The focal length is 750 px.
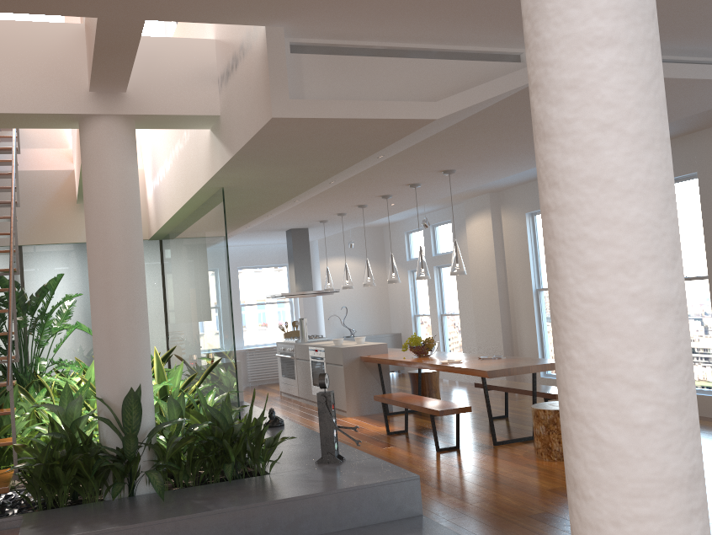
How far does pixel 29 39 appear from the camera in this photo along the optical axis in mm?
4179

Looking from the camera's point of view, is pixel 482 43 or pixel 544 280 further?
pixel 544 280

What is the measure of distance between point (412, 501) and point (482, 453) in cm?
233

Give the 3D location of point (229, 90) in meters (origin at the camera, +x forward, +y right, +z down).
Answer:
(4.30, -0.73, -1.02)

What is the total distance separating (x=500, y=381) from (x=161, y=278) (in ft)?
13.2

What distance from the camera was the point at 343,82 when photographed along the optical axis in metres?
3.80

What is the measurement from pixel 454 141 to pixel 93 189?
275 centimetres

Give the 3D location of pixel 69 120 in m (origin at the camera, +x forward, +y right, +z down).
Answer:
(4.36, -1.70, -0.87)

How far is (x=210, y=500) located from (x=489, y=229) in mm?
7140

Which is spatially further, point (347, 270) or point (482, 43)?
point (347, 270)

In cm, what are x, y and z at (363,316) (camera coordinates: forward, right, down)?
(1373, 13, 90)

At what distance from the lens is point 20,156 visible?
8.20 metres

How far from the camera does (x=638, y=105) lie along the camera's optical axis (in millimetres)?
582

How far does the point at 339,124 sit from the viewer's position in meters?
3.76

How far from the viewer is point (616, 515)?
1.89 ft

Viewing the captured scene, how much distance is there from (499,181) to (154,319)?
4.51 metres

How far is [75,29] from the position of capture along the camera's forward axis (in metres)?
4.28

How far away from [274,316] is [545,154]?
13.3 m

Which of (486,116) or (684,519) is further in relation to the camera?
(486,116)

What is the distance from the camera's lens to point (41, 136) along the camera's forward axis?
8353 mm

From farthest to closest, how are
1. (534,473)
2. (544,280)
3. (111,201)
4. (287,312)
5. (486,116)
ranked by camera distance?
(287,312) → (544,280) → (534,473) → (486,116) → (111,201)

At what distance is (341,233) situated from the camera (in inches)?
539

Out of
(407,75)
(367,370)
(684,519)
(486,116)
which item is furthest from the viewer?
(367,370)
